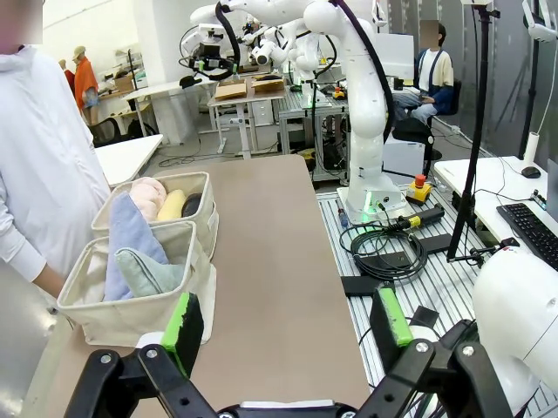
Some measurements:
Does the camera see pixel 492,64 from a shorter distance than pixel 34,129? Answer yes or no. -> no
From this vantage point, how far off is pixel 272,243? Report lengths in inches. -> 30 inches
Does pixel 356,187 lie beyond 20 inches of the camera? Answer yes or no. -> yes
